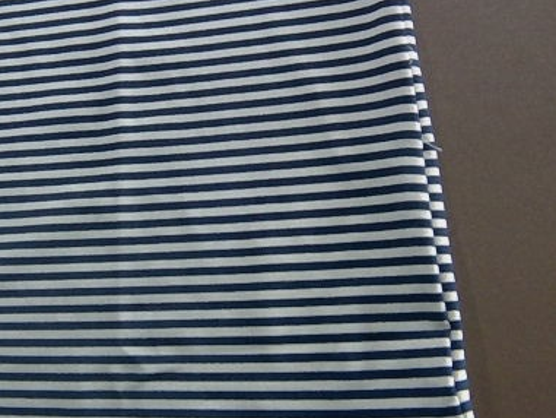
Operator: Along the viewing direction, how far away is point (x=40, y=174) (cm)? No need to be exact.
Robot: 27 centimeters
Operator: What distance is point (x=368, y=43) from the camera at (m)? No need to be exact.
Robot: 0.26 meters
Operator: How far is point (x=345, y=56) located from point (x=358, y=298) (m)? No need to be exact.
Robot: 0.09 meters
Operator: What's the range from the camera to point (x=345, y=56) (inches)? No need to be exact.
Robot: 10 inches
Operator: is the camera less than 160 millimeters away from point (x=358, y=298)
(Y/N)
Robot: N
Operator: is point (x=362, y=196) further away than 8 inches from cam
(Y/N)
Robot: Y
